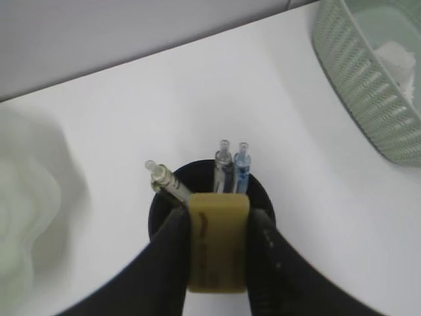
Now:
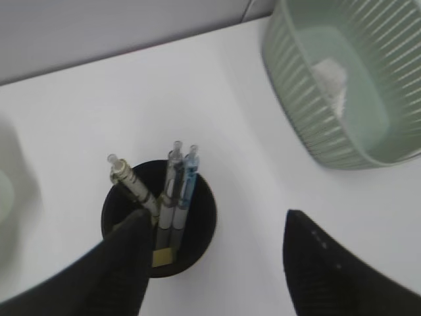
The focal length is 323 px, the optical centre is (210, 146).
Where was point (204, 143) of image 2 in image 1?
[251, 141]
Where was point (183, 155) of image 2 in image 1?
[232, 154]
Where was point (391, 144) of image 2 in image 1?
out of view
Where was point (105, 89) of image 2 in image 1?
[148, 87]
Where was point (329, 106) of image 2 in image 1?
[399, 94]
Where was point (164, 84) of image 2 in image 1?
[208, 79]
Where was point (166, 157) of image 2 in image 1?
[213, 157]
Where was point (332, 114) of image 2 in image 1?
[403, 103]
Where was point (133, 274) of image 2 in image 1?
on the gripper
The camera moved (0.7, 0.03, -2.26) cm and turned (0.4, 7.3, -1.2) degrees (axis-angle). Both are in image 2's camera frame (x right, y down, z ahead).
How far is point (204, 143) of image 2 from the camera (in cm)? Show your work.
Match in image 1: (251, 141)
Lens distortion: small
Corrected for the turn = (251, 141) rotated by (-0.4, -7.3, 1.2) degrees = (210, 144)
Parallax in x = 210 − 204 = 6 px, too small to triangulate
Estimated depth ≈ 36.1 cm
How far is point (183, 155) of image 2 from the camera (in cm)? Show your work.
Match in image 1: (232, 154)
Lens distortion: small
Corrected for the turn = (232, 154) rotated by (-0.4, -7.3, 1.2) degrees = (191, 156)
Parallax in x = 191 − 183 = 8 px, too small to triangulate
Estimated depth ≈ 35.3 cm
